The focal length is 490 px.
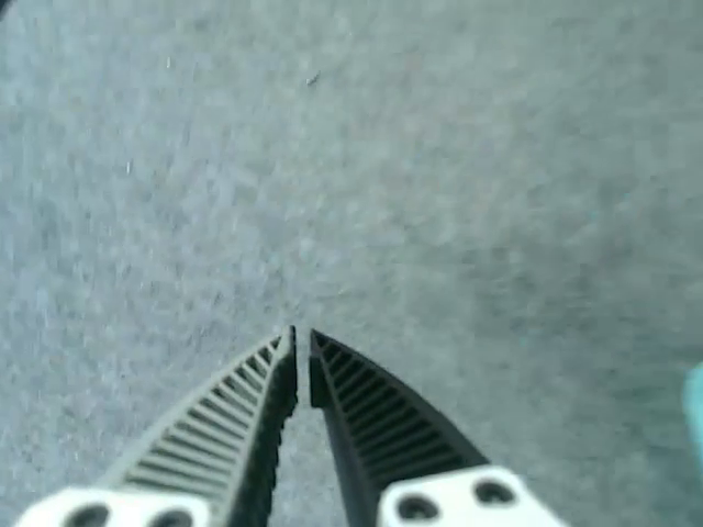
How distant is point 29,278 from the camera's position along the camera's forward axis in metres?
0.254

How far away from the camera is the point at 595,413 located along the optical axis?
0.693 feet

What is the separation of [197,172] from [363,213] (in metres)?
0.085

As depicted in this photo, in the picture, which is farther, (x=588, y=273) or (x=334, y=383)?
(x=588, y=273)

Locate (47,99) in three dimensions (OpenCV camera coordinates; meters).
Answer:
(-0.156, -0.087, 0.258)

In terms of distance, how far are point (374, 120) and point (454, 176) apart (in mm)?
46

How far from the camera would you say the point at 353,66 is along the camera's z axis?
23.7cm

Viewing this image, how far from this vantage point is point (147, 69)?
252 mm

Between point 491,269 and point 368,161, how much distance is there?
7.5 cm

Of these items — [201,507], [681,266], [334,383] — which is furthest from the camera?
[681,266]

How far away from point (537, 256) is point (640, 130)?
0.231 feet

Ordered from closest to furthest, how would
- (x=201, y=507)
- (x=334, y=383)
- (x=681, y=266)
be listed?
(x=201, y=507), (x=334, y=383), (x=681, y=266)

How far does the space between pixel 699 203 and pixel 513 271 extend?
0.082m

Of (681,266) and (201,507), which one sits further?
(681,266)

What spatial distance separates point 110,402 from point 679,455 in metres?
0.258

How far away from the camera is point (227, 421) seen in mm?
91

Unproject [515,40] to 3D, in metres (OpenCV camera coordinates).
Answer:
(0.076, -0.103, 0.227)

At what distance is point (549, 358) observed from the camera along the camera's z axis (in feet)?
0.706

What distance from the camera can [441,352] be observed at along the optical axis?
0.727 feet

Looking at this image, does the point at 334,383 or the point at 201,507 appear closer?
the point at 201,507

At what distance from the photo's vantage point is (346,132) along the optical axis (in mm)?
236

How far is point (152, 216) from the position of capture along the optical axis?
24.6 cm

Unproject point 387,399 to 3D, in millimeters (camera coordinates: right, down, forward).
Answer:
(8, 26, 98)
